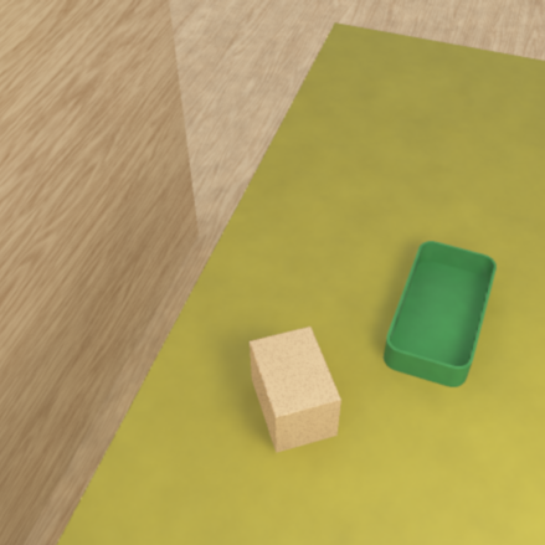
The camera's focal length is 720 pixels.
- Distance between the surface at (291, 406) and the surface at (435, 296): 28.2 cm
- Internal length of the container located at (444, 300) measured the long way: 17.9 cm
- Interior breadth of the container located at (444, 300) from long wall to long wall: 9.3 cm
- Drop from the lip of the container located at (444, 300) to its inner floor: 3.4 cm
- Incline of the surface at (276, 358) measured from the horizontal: 0°
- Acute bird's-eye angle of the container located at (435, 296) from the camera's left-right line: 68°
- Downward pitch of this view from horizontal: 48°
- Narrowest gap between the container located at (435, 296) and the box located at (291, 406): 8.5 cm
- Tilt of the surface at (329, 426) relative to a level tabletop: 90°
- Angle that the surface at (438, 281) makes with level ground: 0°
